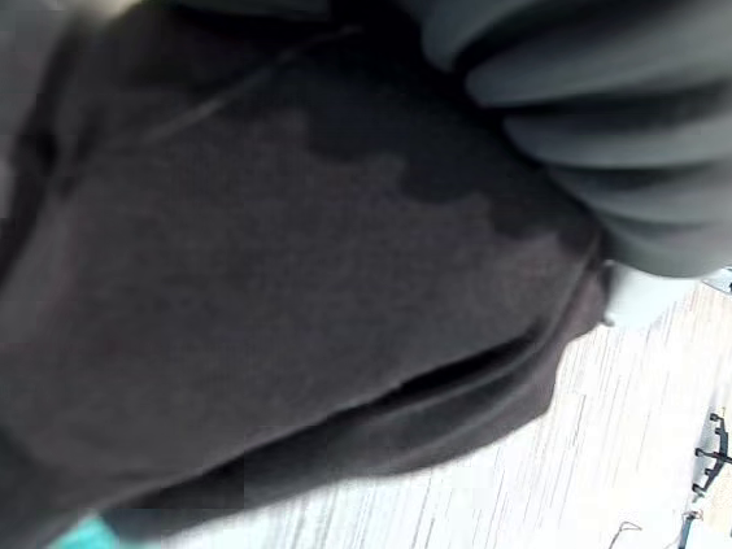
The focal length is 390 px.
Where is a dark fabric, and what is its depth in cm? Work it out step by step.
Position in the image: (293, 277)
Endpoints: (5, 274), (600, 274)
Span in pixels = 600 - 5 = 595 px
Physical span ≈ 10.4 cm
Distance = focal length · physical span / span in pixels = 390 · 10.4 / 595 = 6.8 cm
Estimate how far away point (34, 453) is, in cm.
6.4
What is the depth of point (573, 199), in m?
0.072
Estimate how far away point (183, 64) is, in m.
0.065
